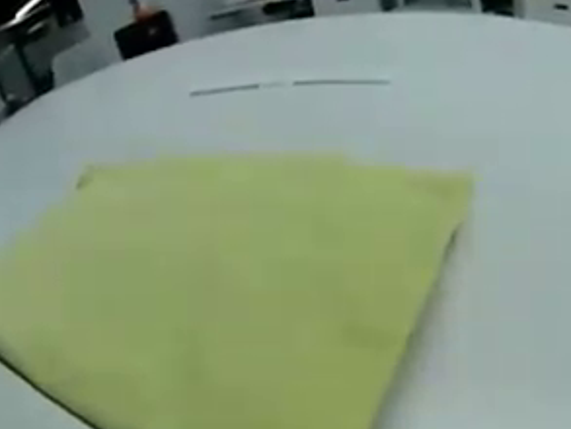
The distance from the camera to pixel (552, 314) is 15.3 centimetres.
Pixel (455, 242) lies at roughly 20.3 centimetres from the camera.
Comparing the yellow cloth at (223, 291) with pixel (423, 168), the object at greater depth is pixel (423, 168).
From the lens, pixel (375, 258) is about 19.5 centimetres away.
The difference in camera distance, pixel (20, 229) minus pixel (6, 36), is -354.8 centimetres.
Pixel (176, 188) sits 31.3 centimetres from the camera.
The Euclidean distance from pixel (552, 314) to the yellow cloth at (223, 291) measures 15.7 centimetres.
